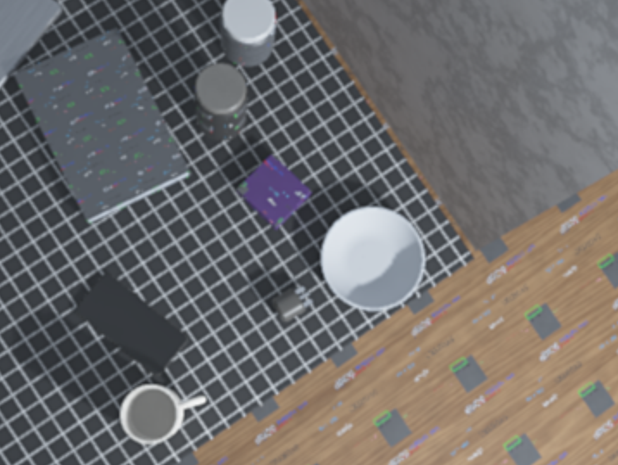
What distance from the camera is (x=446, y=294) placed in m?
2.320

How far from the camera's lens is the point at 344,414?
88.64 inches

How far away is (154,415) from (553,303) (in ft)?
4.113

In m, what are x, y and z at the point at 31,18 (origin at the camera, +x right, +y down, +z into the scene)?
(-0.417, -0.321, 1.470)

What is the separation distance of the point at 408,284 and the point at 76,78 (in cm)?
58.0

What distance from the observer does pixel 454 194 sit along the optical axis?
2.241 meters

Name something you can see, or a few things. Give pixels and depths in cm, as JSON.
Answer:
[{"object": "mug", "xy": [154, 414], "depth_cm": 139.5}, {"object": "jar", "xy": [220, 101], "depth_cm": 133.2}, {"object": "phone", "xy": [132, 324], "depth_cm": 141.0}, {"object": "book", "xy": [102, 125], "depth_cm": 143.8}]

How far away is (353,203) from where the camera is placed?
1476mm

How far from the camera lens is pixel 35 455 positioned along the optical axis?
4.510 ft

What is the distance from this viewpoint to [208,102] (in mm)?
1330

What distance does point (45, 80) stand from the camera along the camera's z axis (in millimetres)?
1442

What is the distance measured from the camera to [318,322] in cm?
144.1

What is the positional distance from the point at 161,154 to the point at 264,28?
9.41 inches

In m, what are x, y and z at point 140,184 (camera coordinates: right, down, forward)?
(-0.248, -0.071, 1.428)
